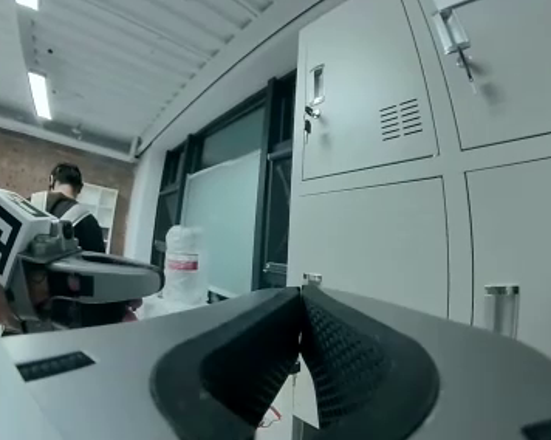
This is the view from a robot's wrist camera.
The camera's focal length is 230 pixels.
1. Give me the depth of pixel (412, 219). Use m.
Maybe 0.303 m.
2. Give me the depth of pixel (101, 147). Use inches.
Its depth is about 145.1 in.
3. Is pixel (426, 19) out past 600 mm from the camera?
No
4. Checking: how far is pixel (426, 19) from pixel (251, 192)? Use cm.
My estimate is 172.3 cm.
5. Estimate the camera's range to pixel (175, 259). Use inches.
Pixel (175, 259) sits about 56.3 in away.
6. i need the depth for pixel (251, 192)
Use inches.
Somewhere near 75.7 in.
